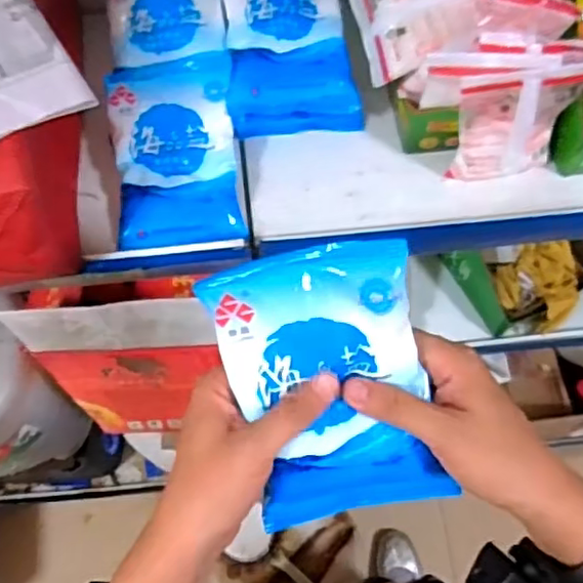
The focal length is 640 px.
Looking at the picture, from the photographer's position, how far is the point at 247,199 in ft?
1.937

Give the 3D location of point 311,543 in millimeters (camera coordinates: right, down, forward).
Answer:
(33, 419, 1092)

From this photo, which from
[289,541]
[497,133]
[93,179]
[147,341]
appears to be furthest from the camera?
[289,541]

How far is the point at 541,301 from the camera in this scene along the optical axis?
0.868m

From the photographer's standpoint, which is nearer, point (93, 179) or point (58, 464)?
point (93, 179)

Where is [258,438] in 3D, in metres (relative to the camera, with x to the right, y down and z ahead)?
(-0.018, 0.078, 0.347)

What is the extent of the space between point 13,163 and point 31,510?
1190mm

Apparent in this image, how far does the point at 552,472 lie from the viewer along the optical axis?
35.2cm

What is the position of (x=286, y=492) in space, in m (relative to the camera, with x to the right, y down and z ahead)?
(-0.003, 0.118, 0.384)

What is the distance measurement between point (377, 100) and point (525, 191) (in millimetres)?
163

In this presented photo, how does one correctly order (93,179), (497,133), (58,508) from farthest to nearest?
(58,508), (93,179), (497,133)

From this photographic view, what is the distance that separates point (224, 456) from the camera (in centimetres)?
34.8

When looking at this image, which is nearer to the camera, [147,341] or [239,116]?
[239,116]

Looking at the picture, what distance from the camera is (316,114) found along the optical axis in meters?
0.581

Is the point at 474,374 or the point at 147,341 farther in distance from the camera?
the point at 147,341

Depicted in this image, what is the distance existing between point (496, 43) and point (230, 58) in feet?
0.729

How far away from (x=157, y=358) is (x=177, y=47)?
0.318 m

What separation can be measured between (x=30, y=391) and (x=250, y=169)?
0.428 metres

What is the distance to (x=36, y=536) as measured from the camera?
55.33 inches

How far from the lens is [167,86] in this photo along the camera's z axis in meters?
0.557

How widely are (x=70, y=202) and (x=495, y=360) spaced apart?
758mm

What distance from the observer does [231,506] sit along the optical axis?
34.7 centimetres

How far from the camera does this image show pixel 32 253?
0.476m
